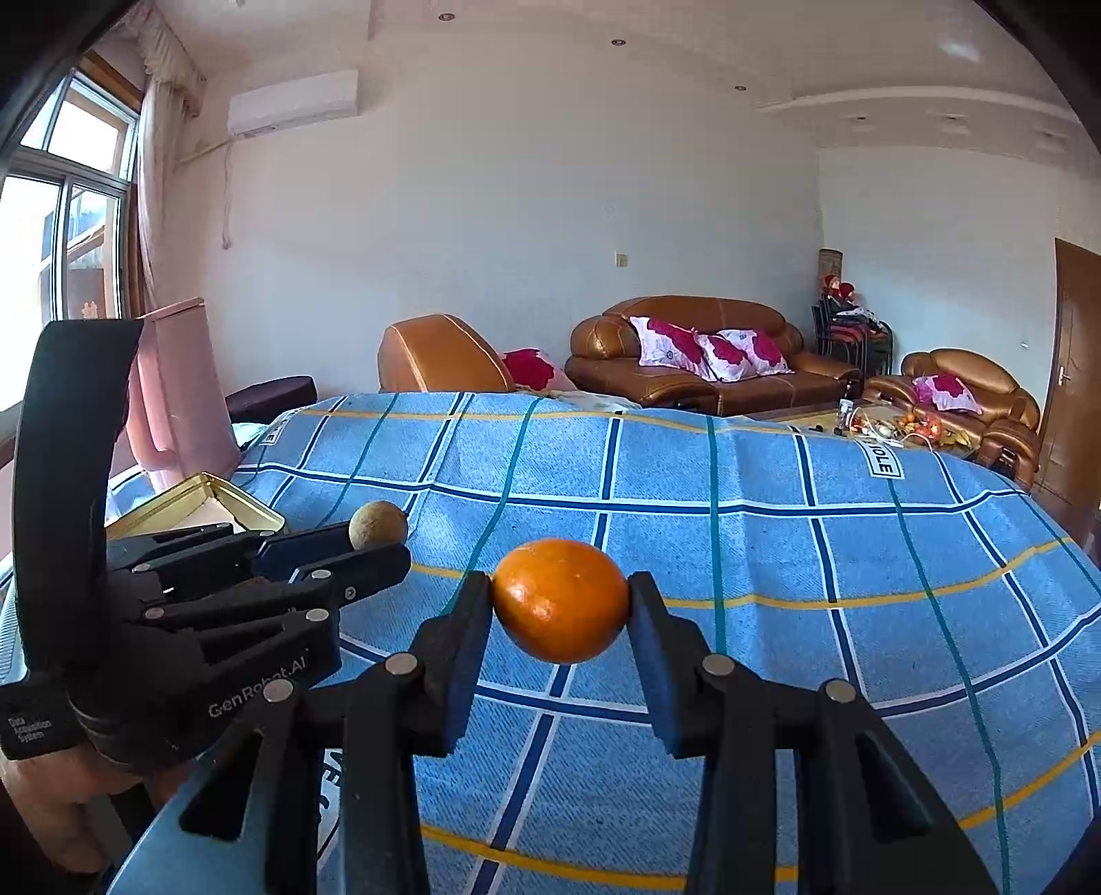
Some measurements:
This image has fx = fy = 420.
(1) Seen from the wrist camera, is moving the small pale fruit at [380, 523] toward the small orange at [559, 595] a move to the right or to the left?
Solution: right
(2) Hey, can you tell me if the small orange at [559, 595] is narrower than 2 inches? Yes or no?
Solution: yes
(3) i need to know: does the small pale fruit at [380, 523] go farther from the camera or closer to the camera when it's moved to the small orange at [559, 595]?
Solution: closer
